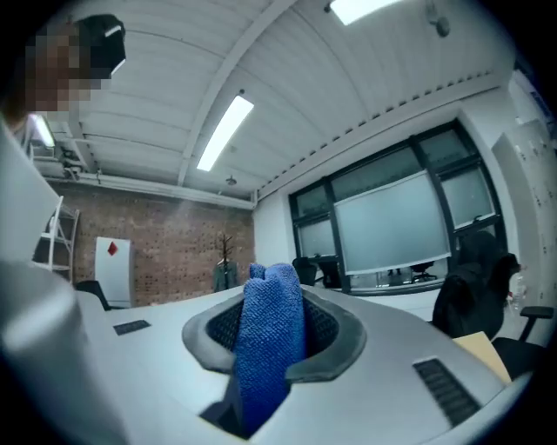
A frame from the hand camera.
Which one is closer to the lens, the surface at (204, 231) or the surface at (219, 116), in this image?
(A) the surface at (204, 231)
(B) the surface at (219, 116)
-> B
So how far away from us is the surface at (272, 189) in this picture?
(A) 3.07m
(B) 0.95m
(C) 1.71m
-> A
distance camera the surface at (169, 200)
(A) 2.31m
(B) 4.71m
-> A
